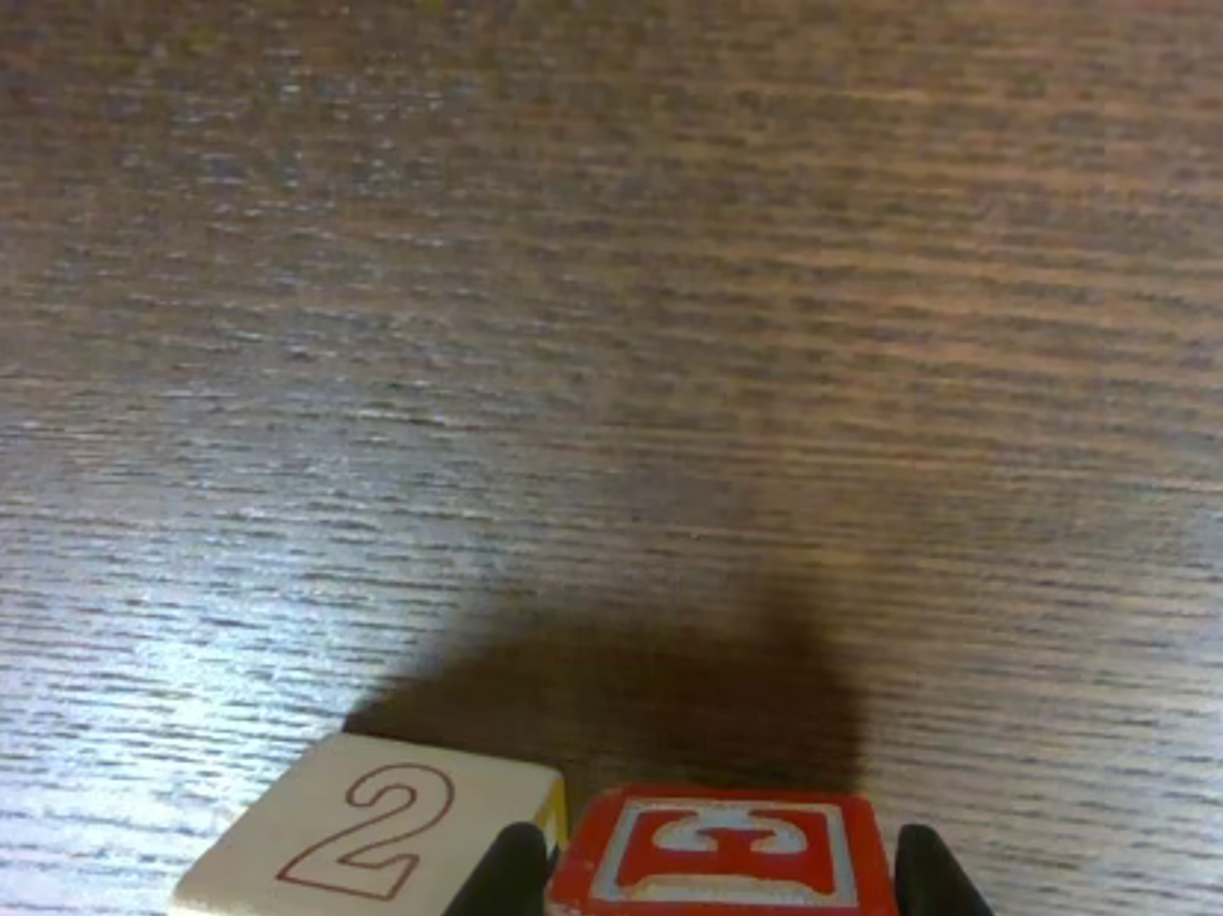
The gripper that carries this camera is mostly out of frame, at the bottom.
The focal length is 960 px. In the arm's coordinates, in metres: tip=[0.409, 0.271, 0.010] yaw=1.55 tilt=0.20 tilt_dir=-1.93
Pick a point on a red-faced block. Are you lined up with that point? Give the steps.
Red-faced block: pixel (722, 911)
Spot straight below the gripper: (716, 880)
Offset right in the picture ≈ 0.004 m
Offset up in the picture ≈ 0.010 m (measured in the arm's xy plane; from this camera angle, the point appears below the landing spot)
Picture right, in the arm's axes = (cos(yaw), sin(yaw)) = (cos(1.55), sin(1.55)) = (0.021, 1.000)
Picture up, in the arm's axes = (-sin(yaw), cos(yaw)) = (-1.000, 0.021)
Move = offset right × picture right + offset up × picture up = 0.004 × (0.021, 1.000) + 0.010 × (-1.000, 0.021) = (-0.010, 0.004) m
Goal = tip + move = (0.409, 0.271) + (-0.010, 0.004) = (0.399, 0.275) m
Length of the move = √((-0.010)² + 0.004²) = 0.011 m
Lined up (within 0.02 m)? 0.011 < 0.02, so yes
